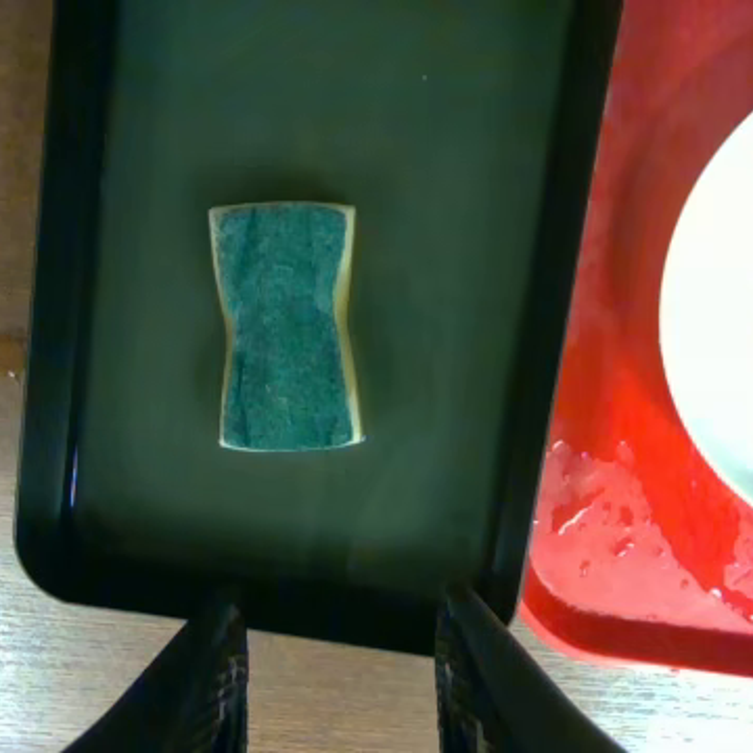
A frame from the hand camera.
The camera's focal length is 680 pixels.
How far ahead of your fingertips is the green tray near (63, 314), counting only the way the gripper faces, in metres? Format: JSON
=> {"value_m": 0.173}
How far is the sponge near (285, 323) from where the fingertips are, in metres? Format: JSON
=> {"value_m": 0.164}
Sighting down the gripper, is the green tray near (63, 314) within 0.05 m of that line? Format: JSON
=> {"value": false}
